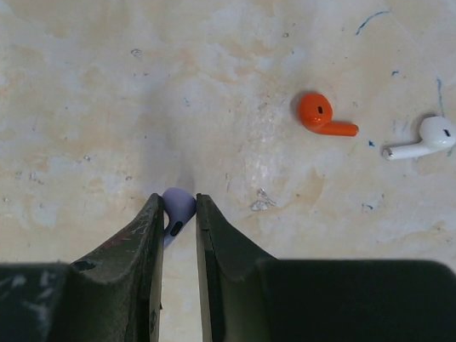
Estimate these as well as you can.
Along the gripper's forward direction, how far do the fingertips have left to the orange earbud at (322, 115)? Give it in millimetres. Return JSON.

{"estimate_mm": 29}

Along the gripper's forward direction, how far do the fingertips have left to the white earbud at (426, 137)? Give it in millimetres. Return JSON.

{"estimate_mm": 29}

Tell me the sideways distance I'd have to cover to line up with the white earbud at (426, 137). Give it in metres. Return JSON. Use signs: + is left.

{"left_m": -0.117}

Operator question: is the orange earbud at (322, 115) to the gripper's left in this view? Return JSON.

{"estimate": false}

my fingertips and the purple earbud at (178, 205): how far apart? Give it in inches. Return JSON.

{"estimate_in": 0.5}

